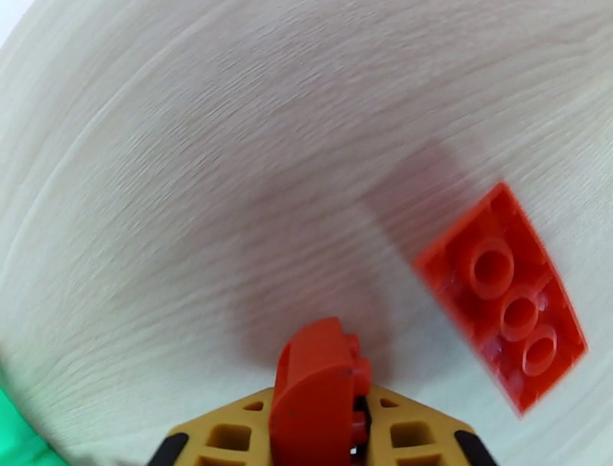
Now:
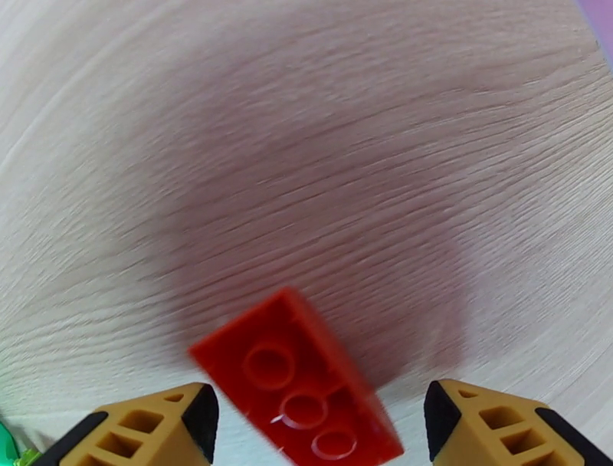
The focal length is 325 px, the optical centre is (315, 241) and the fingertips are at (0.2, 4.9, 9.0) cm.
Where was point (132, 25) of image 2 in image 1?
out of view
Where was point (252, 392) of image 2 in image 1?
[472, 308]
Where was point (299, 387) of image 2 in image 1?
[516, 289]
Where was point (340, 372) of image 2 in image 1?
[549, 264]
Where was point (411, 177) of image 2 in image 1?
[541, 107]
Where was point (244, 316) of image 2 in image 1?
[472, 216]
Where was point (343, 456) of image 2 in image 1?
[546, 364]
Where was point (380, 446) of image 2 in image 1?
[572, 343]
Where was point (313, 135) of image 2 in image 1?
[465, 72]
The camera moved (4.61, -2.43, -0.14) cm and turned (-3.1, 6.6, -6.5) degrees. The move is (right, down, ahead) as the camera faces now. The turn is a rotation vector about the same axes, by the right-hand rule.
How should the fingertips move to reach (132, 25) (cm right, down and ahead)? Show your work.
Same point in image 1: out of view, so can't triangulate
Depth by eye: about 8.4 cm
Right of the camera: about -6.9 cm
Down from the camera: about -8.2 cm
From the fingertips = (right, down, depth) - fingertips = (-6.9, -8.2, 8.4) - (0.2, 4.9, 9.0) = (-7.1, -13.1, -0.6) cm
Would closing now pinch that exact spot? no
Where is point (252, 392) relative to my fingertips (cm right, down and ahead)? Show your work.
Same point in image 1: (472, 308)
Lens distortion: too large to triangulate
Depth by eye: about 7.9 cm
Right of the camera: about -1.7 cm
Down from the camera: about 4.1 cm
From the fingertips = (right, down, depth) - fingertips = (-1.7, 4.1, 7.9) - (0.2, 4.9, 9.0) = (-1.9, -0.8, -1.1) cm
Would closing now pinch that exact spot? maybe
